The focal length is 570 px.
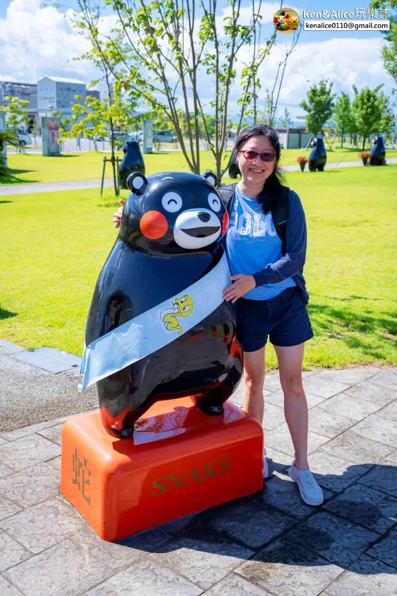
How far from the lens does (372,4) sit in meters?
6.46

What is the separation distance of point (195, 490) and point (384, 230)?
33.0ft

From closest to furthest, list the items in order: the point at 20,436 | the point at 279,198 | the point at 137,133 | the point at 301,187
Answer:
the point at 279,198
the point at 20,436
the point at 301,187
the point at 137,133

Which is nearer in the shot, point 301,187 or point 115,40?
point 115,40

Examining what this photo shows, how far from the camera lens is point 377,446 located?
3.62 metres

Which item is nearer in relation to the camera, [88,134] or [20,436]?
[20,436]

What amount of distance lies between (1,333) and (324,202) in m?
12.0

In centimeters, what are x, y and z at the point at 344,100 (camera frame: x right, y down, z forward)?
(1229, -1659, 4750)

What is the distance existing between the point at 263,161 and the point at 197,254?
0.57 m

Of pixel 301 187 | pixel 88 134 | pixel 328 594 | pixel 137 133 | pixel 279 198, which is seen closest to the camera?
pixel 328 594

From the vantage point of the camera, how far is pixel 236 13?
16.8 ft

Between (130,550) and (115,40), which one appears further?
(115,40)

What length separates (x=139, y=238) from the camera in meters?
2.65

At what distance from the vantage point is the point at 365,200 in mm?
16453

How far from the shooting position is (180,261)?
271cm

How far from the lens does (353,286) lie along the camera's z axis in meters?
7.71

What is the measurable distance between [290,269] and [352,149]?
46410 mm

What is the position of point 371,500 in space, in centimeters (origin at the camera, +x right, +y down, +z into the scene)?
(93, 109, 305)

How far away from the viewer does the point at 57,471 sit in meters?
3.30

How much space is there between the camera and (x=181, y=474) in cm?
284

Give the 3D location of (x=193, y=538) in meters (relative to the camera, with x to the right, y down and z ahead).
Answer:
(-0.02, 1.15, 2.71)

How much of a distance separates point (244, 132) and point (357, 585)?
2176 millimetres

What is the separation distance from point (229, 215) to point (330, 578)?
1775 millimetres
